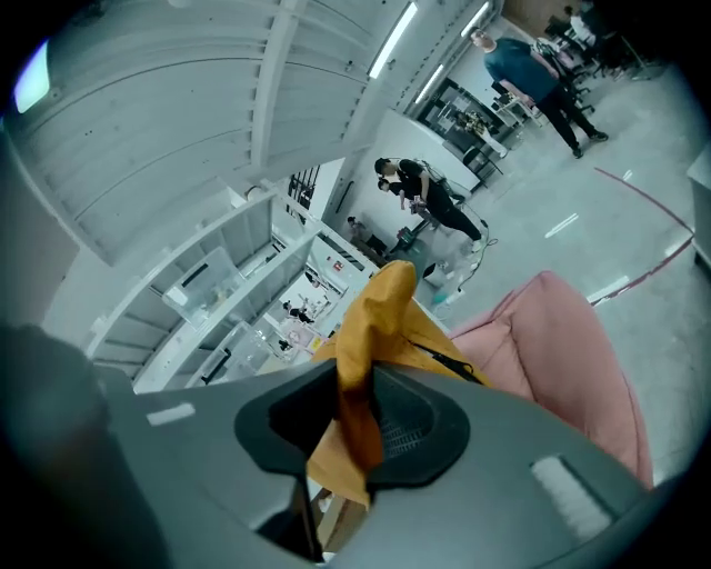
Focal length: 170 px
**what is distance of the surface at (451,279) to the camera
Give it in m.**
1.96 m

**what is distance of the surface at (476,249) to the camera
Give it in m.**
1.86 m

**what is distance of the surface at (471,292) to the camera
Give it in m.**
1.51 m

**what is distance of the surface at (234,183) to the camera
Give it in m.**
1.42 m

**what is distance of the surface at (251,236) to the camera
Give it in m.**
1.18 m

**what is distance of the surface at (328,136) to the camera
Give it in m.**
2.42 m

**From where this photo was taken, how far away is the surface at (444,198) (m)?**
1.73 m

